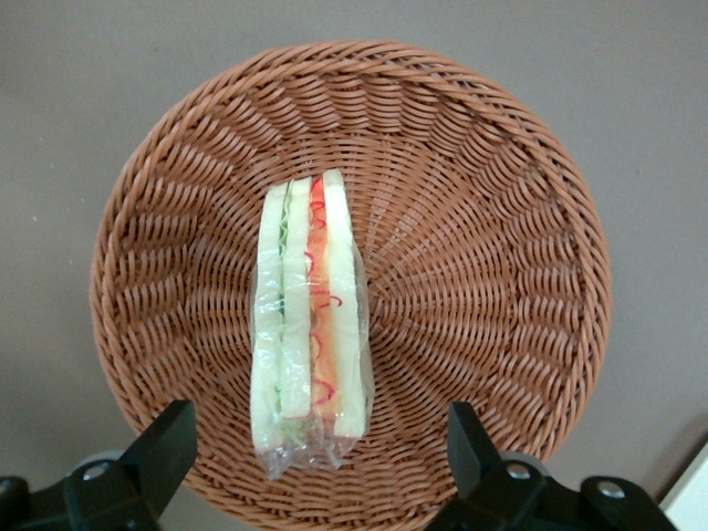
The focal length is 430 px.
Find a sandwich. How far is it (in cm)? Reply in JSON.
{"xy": [309, 337], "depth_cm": 19.0}
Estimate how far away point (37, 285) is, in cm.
29.4
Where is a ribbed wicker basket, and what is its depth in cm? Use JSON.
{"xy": [498, 254], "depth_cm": 27.7}
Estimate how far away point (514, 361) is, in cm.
27.8
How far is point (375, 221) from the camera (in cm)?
27.2
